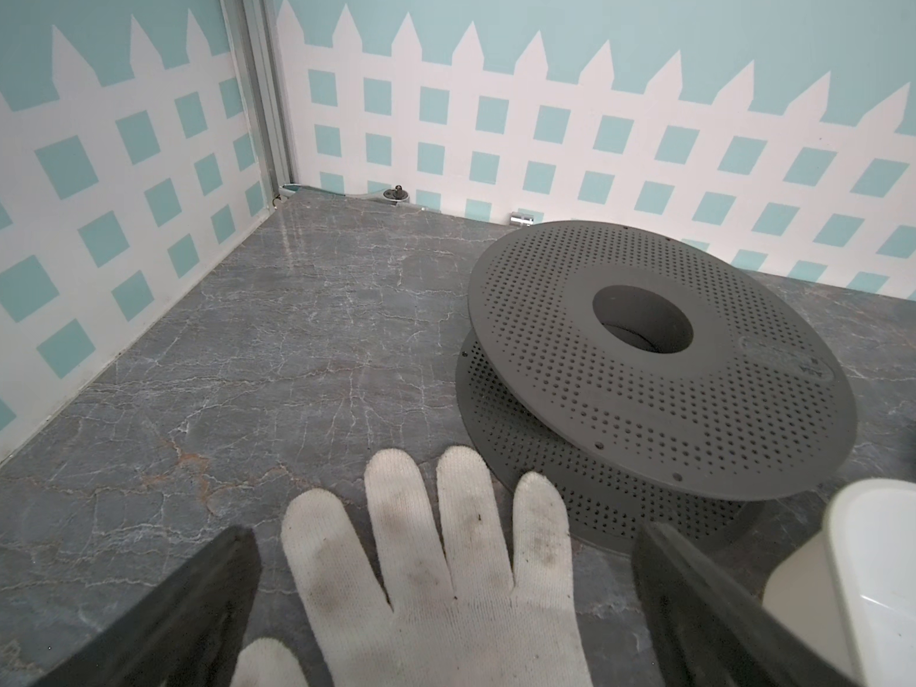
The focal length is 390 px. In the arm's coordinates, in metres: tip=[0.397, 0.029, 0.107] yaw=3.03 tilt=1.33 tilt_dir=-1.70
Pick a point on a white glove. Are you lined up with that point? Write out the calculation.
White glove: at (456, 621)
Going straight down, the gripper lands at: (423, 651)
Error right in the image: about 0.014 m
Error up in the image: about 0.010 m
Image right, in the arm's axes = (cos(yaw), sin(yaw)) = (cos(3.03), sin(3.03)) = (-0.994, 0.111)
Image up, in the arm's axes = (-sin(yaw), cos(yaw)) = (-0.111, -0.994)
Move = error right * image right + error up * image up = 0.014 * (-0.994, 0.111) + 0.010 * (-0.111, -0.994) = (-0.015, -0.008) m
Target = tip + move = (0.397, 0.029) + (-0.015, -0.008) = (0.382, 0.021) m
Distance to move = sqrt((-0.015)^2 + (-0.008)^2) = 0.017 m
Lined up (within 0.02 m)? 0.017 < 0.02, so yes
